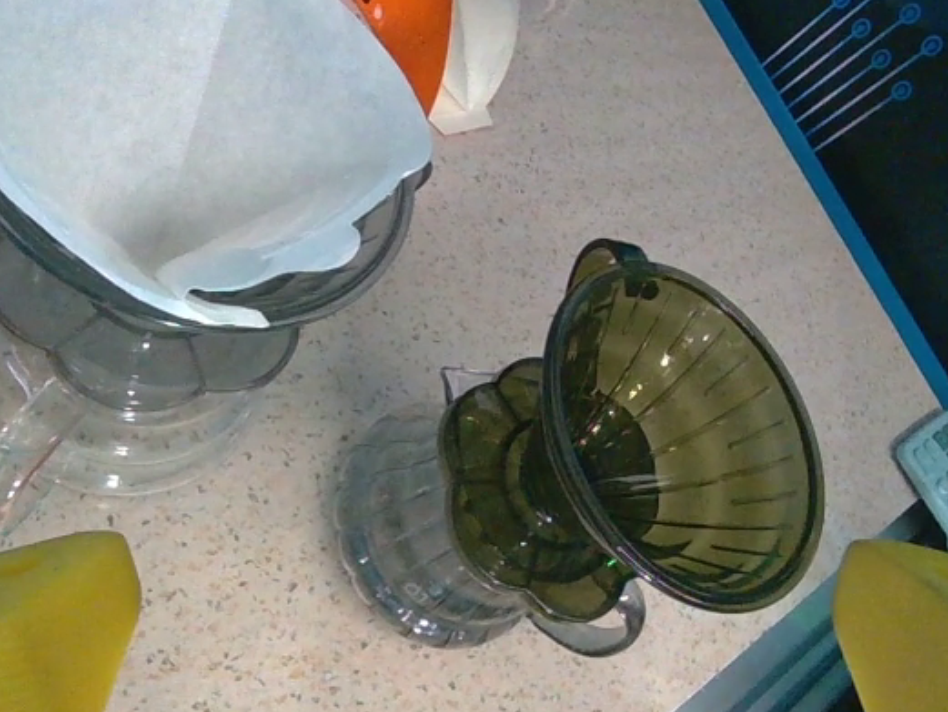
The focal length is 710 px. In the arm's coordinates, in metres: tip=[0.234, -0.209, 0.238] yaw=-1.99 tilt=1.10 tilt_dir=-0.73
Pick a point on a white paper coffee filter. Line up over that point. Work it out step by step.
White paper coffee filter: pixel (166, 119)
Going straight down, the gripper lands at: (173, 673)
Error right in the image: about -0.055 m
Error up in the image: about 0.128 m
Image right, in the arm's axes = (cos(yaw), sin(yaw)) = (cos(-1.99), sin(-1.99)) = (-0.407, -0.913)
Image up, in the arm's axes = (-sin(yaw), cos(yaw)) = (0.913, -0.407)
Move = error right * image right + error up * image up = -0.055 * (-0.407, -0.913) + 0.128 * (0.913, -0.407) = (0.139, -0.002) m
Target = tip + move = (0.234, -0.209) + (0.139, -0.002) = (0.373, -0.211) m
Distance to move = sqrt(0.139^2 + (-0.002)^2) = 0.139 m
Lined up before the move (within 0.02 m)? 0.139 >= 0.02, so no
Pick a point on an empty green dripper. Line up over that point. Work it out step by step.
Empty green dripper: pixel (683, 428)
Going straight down, the gripper lands at: (173, 673)
Error right in the image: about 0.135 m
Error up in the image: about 0.078 m
Image right, in the arm's axes = (cos(yaw), sin(yaw)) = (cos(-1.99), sin(-1.99)) = (-0.407, -0.913)
Image up, in the arm's axes = (-sin(yaw), cos(yaw)) = (0.913, -0.407)
Move = error right * image right + error up * image up = 0.135 * (-0.407, -0.913) + 0.078 * (0.913, -0.407) = (0.016, -0.155) m
Target = tip + move = (0.234, -0.209) + (0.016, -0.155) = (0.250, -0.364) m
Distance to move = sqrt(0.016^2 + (-0.155)^2) = 0.156 m
Lined up before the move (within 0.02 m)? 0.156 >= 0.02, so no
